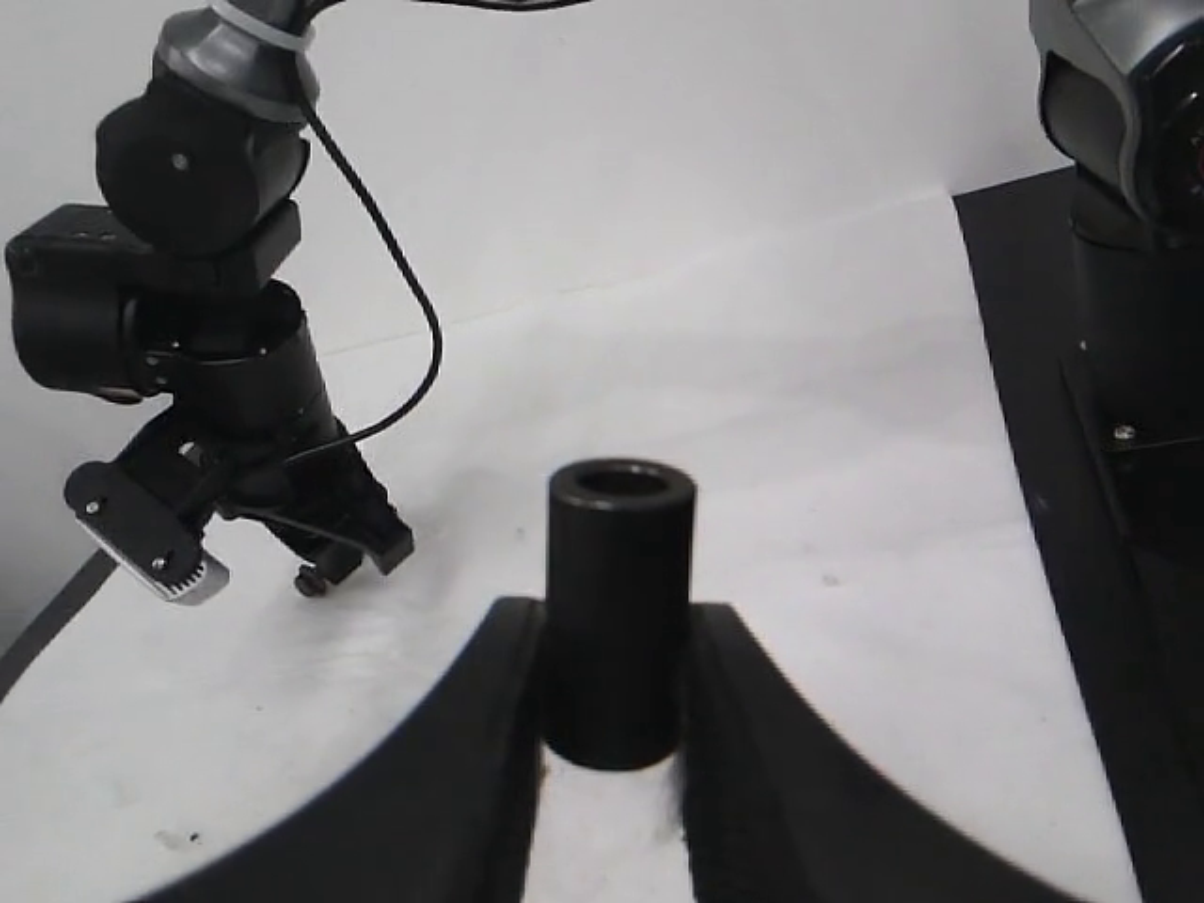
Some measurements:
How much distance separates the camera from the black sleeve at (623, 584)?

Approx. 0.103 metres

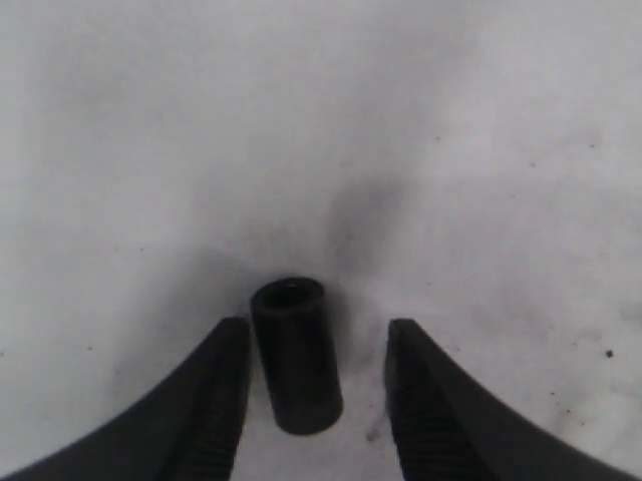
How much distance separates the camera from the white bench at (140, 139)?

Approx. 0.112 metres

